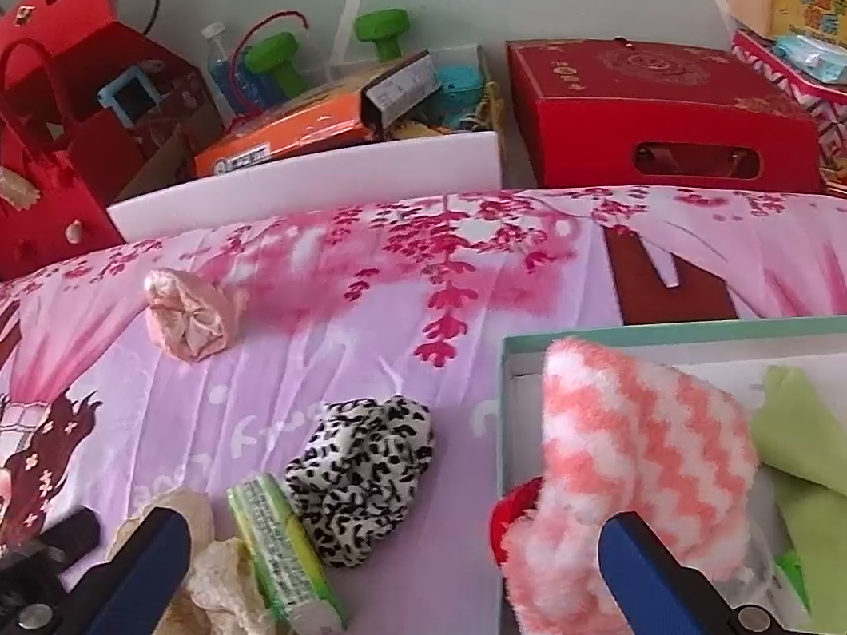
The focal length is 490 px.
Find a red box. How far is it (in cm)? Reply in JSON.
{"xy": [605, 109], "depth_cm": 37.6}
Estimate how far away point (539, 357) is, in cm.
24.6
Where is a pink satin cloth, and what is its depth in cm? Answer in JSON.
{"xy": [192, 319], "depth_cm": 30.3}
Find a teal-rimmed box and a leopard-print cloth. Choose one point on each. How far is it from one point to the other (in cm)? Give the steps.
Teal-rimmed box: pixel (787, 333), depth ≈ 20.8 cm
Leopard-print cloth: pixel (351, 488), depth ≈ 20.4 cm
Difference across the image ≈ 24.8 cm
Depth difference = 20.8 − 20.4 = 0.4 cm
Distance = √(difference across the image² + depth difference²) = √(24.8² + 0.4²) = 24.8 cm
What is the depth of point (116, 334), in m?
0.357
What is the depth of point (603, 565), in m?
0.099
